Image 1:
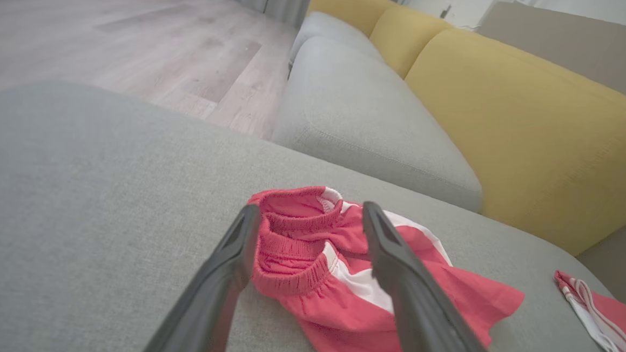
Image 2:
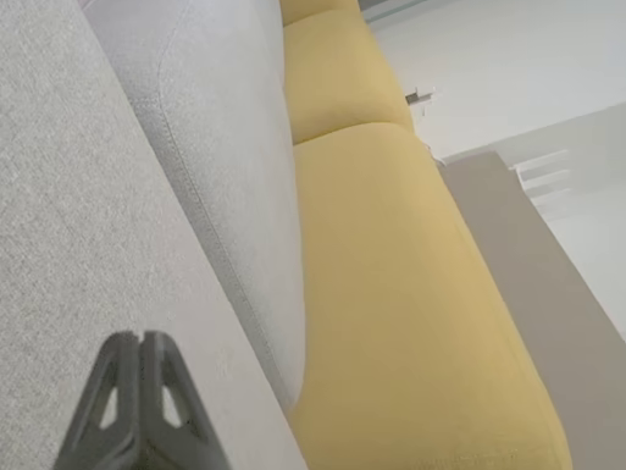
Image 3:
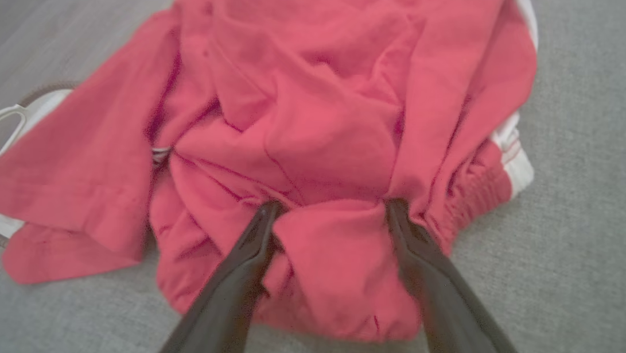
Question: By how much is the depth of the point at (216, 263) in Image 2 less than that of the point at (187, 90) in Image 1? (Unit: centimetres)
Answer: 45.3 cm

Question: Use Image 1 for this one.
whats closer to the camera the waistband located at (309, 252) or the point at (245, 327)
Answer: the point at (245, 327)

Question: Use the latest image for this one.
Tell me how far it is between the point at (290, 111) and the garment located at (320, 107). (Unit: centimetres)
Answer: 1.0 cm

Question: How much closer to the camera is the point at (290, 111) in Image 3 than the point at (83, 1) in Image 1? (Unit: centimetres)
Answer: 141.0 cm

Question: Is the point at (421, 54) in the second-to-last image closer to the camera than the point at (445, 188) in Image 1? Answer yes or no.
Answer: no

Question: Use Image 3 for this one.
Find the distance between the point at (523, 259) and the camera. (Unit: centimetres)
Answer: 8.8 cm

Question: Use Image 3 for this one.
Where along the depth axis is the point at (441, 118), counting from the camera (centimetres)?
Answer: 8.7 cm

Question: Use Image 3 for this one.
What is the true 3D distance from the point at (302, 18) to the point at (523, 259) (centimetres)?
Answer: 11.8 cm

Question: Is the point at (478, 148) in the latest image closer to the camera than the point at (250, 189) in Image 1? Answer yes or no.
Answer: yes

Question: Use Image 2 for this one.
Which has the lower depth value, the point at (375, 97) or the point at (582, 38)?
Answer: the point at (375, 97)

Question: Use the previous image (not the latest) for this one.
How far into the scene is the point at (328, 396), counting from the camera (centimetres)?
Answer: 98.6 cm

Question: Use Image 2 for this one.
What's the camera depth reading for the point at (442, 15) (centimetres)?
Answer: 329.9 cm

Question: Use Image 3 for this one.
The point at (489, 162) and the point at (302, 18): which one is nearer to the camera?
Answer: the point at (489, 162)

